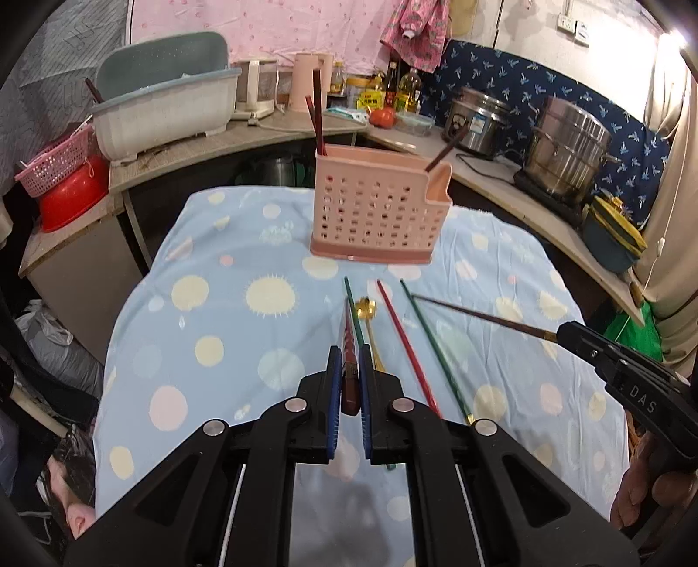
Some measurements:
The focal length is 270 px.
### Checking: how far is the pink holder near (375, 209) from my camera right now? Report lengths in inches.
13.0 inches

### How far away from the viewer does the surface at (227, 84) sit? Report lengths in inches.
19.0 inches

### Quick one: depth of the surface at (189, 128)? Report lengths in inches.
19.8 inches

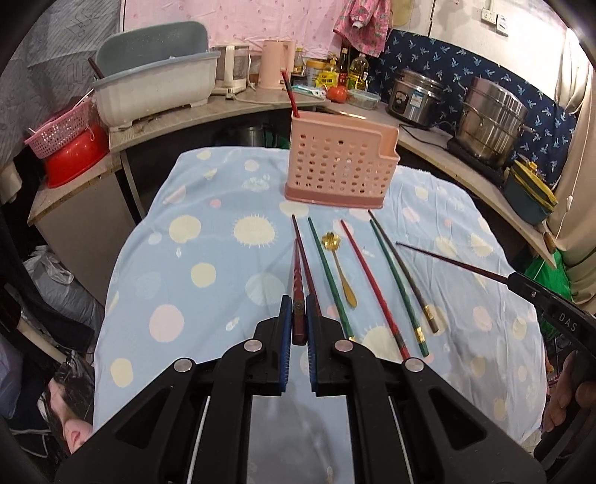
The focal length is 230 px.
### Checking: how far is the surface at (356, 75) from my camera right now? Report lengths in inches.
37.8 inches

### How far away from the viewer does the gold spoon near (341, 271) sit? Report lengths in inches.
12.0 inches

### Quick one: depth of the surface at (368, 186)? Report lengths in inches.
14.8 inches

